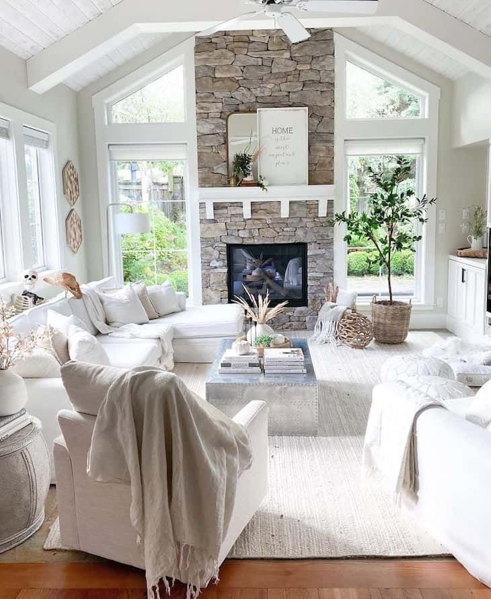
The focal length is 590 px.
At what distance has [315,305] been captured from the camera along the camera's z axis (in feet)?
22.9

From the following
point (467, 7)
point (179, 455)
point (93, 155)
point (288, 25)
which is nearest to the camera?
point (179, 455)

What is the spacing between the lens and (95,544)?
238cm

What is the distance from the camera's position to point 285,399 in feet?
12.5

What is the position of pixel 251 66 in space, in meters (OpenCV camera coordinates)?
(0.07, -2.60, 6.61)

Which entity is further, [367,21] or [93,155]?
[93,155]

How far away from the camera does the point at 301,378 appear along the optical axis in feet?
12.7

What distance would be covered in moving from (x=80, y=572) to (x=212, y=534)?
2.31 ft

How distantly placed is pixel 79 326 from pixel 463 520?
307 cm

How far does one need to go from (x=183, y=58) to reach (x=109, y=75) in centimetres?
86

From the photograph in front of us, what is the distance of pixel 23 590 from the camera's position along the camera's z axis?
7.55 ft

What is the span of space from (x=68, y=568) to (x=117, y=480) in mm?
593

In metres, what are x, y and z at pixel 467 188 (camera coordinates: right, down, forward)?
(2.55, -1.27, 6.77)

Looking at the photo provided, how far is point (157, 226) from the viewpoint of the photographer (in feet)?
23.0

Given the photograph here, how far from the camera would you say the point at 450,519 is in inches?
91.3

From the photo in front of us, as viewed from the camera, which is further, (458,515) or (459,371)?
(459,371)

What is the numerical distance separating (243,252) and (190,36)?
2.48 metres

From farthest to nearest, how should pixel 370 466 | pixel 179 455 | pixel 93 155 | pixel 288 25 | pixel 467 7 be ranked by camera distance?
pixel 93 155, pixel 467 7, pixel 288 25, pixel 370 466, pixel 179 455

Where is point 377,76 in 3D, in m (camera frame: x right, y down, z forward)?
(1.51, -2.54, 6.72)

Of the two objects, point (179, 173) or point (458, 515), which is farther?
point (179, 173)

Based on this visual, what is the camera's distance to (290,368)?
3.94 m

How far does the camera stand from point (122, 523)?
2.28 m

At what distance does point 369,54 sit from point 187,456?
5779mm
